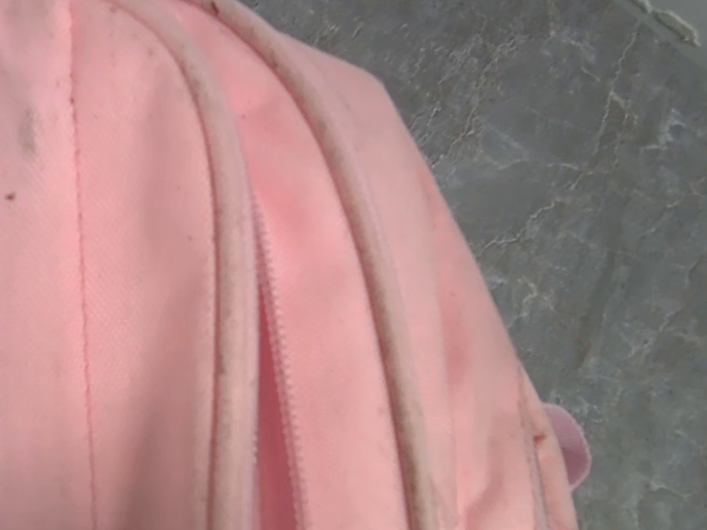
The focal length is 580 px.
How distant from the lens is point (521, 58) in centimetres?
35.9

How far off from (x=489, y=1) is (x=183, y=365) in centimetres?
32.6

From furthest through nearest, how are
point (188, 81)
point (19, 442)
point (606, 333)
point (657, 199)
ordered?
1. point (657, 199)
2. point (606, 333)
3. point (188, 81)
4. point (19, 442)

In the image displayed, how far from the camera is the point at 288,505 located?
103 mm

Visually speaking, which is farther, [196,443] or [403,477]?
[403,477]

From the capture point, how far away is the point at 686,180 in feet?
1.182

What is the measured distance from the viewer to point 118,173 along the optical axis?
10.7 cm

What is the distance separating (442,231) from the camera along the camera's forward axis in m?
0.174

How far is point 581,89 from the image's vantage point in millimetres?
363

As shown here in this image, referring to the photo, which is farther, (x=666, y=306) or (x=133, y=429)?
(x=666, y=306)

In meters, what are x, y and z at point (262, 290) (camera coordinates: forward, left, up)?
(0.113, 0.018, -0.005)

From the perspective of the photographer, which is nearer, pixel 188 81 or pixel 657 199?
pixel 188 81

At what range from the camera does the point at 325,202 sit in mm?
126

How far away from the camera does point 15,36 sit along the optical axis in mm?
106

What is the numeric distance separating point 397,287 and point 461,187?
0.192 metres

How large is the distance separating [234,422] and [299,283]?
3.2cm

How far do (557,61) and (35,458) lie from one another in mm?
343

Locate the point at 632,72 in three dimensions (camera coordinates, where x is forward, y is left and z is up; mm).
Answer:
(379, -138, 95)

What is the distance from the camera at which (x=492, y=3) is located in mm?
368

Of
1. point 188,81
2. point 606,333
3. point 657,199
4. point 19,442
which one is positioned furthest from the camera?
point 657,199

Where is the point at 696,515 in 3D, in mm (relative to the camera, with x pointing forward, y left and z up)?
(288, -131, -97)

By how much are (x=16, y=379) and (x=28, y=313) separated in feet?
0.039

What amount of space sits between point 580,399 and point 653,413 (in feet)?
0.106
